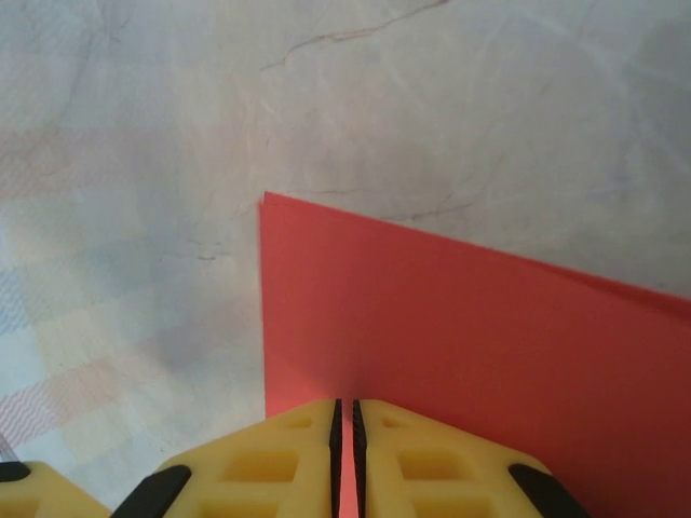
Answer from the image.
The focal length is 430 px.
As the crow flies, point (x=412, y=334) to the sheet at pixel (x=463, y=324) is 1.1 cm.
The estimated depth of point (x=325, y=32) from the camera is 7.4 cm.
Looking through the camera, the sheet at pixel (x=463, y=324) is about 7.1 cm away.
In camera coordinates, point (x=412, y=334) has a depth of 7.9 cm.
